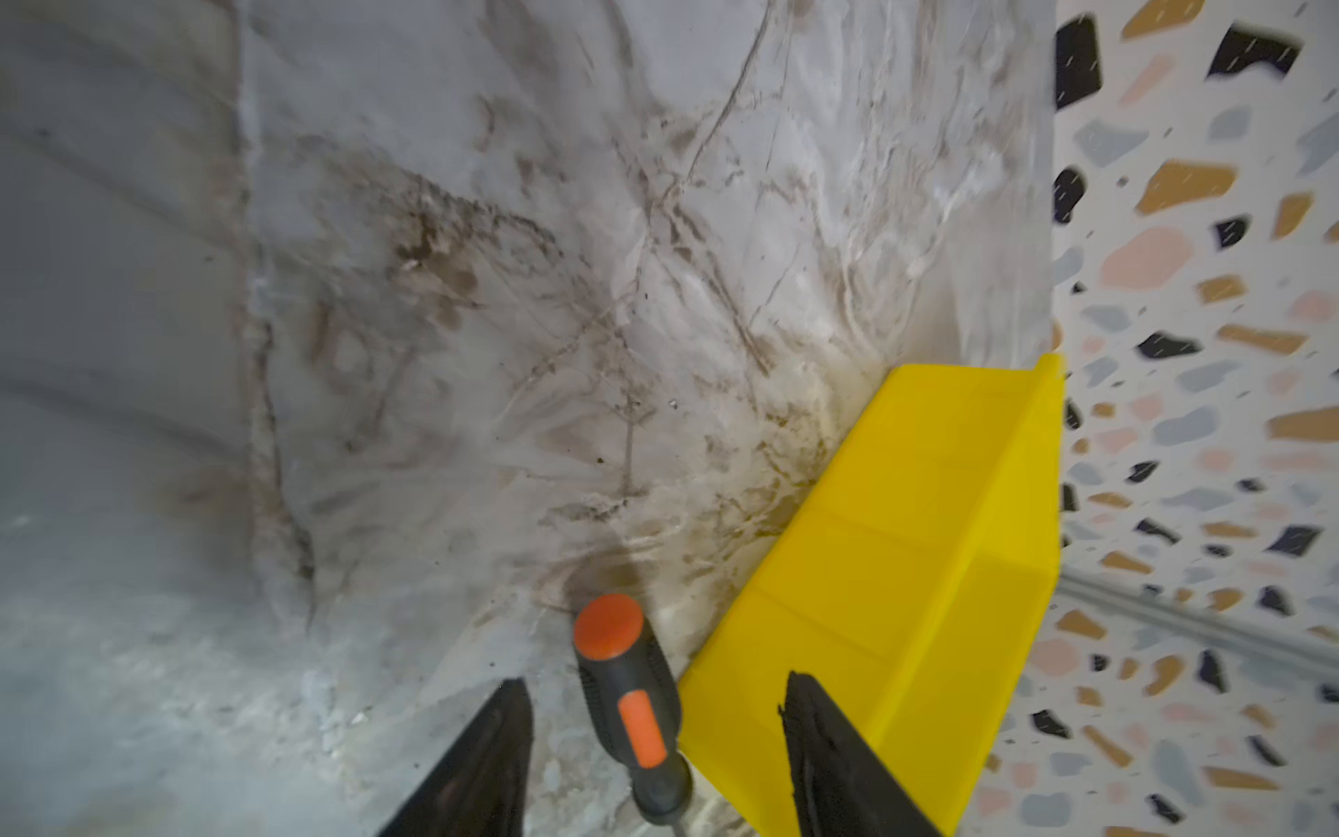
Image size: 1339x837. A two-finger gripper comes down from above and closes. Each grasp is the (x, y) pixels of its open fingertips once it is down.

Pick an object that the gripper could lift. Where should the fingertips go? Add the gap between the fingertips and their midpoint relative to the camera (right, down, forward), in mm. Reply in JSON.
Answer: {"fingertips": [[546, 719], [663, 621]], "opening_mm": 51, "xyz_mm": [-18, 75, 167]}

